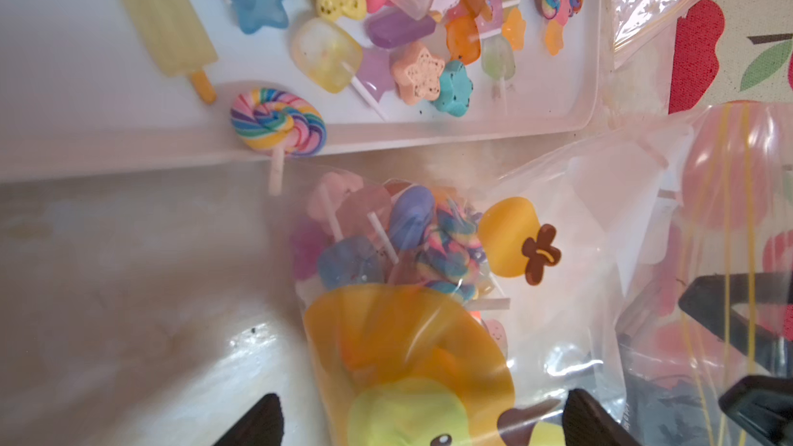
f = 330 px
fingertip distance (the white tray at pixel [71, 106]) = 0.11 metres.
